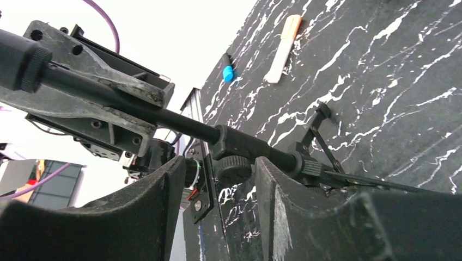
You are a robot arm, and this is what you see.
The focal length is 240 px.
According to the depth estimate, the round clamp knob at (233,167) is 135 mm from the camera.
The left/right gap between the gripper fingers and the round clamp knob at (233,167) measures 9 mm to the right.
